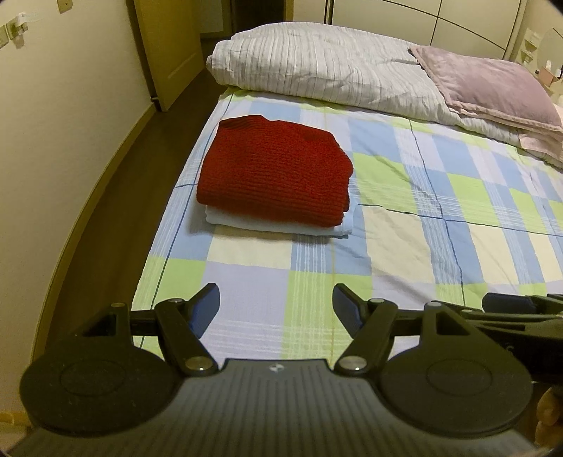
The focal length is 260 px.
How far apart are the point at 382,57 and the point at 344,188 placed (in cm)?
69.7

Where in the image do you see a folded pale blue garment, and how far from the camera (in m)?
(282, 224), 0.442 m

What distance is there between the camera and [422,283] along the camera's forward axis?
42.2cm

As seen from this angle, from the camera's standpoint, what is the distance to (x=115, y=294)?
87.7cm

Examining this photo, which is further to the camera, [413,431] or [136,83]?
[136,83]

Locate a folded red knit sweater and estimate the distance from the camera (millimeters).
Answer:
(274, 172), 414 millimeters

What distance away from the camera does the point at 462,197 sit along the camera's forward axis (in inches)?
21.67

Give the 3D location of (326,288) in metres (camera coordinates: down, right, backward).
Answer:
(0.094, 0.076, -0.411)

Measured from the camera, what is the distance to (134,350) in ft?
0.201

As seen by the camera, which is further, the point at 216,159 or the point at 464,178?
the point at 464,178

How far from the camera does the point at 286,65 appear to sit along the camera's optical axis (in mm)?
613

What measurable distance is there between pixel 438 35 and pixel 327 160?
1912mm

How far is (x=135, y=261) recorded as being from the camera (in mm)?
950

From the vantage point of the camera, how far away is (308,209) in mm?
413

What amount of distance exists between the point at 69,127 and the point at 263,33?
850 mm

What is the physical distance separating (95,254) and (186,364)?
117.1 cm

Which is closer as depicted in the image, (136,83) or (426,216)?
(426,216)

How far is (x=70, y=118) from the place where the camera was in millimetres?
785

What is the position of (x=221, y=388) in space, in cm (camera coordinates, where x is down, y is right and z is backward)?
(3.7, -1.3, -5.3)
